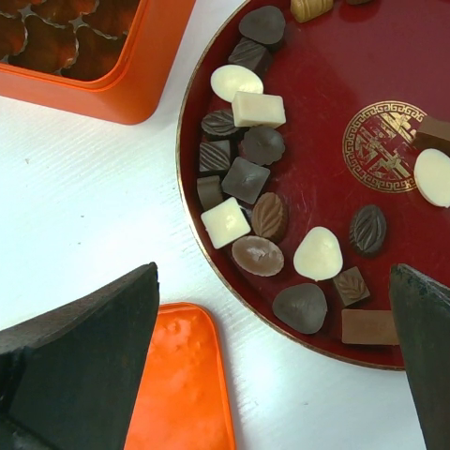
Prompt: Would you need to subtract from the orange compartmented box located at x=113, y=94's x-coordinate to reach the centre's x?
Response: no

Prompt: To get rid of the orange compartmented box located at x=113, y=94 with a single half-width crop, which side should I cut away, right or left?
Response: left

